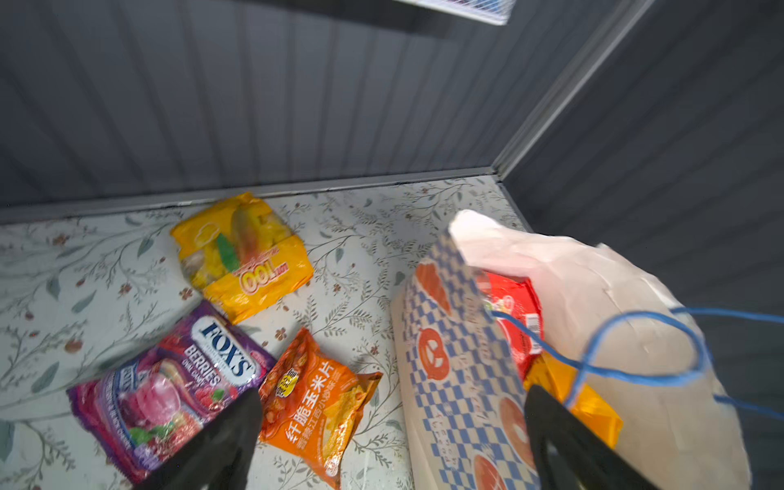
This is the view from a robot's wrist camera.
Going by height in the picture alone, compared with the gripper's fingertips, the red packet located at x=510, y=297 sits higher.
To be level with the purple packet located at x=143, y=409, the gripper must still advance 13.1 cm.
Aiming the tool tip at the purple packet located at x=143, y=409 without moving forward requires 26.5 cm left and 19.1 cm down.
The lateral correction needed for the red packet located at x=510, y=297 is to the right.
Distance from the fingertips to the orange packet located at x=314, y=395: 29.6 cm.
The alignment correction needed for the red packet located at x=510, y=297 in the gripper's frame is 15.3 cm right and 12.2 cm down.
